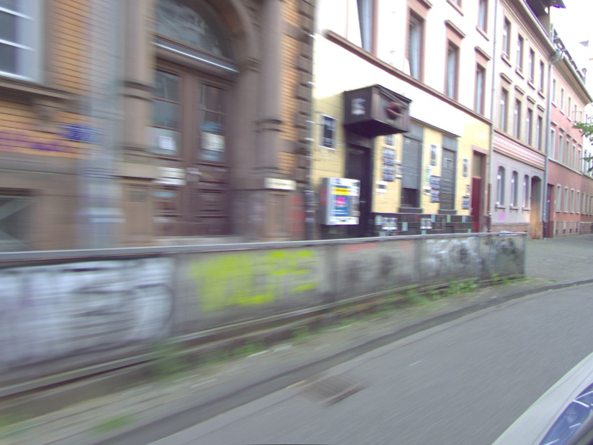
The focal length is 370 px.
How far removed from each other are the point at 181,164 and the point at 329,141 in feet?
11.9

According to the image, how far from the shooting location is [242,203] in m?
7.21

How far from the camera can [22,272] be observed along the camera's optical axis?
2.37 metres

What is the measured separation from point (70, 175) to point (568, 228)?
33.4 m

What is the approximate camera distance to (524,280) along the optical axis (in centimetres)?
808

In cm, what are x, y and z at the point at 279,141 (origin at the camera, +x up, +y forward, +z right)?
(147, 695, -33)

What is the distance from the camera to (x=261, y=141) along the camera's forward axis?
706cm

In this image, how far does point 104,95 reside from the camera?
2701 mm

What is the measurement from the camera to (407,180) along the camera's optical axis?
1129cm

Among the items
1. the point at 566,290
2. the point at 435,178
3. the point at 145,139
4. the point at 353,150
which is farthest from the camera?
the point at 435,178

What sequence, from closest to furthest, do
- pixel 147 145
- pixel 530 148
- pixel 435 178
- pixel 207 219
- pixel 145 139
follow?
pixel 147 145 → pixel 145 139 → pixel 207 219 → pixel 435 178 → pixel 530 148

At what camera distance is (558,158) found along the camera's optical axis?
24504 mm

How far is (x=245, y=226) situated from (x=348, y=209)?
8.40 feet

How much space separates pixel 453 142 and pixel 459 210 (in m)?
2.52

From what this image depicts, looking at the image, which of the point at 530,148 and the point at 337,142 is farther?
the point at 530,148

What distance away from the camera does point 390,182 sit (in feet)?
34.9

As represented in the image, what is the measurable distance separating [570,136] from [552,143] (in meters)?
6.22

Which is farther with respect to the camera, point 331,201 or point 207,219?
point 331,201

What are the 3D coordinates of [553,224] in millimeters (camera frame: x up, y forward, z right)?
(-133, 25500, 17574)

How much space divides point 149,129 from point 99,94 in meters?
3.75

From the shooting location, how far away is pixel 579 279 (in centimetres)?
876

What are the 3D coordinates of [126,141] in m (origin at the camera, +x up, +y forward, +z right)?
(1.09, 5.05, -2.36)

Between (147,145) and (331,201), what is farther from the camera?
(331,201)
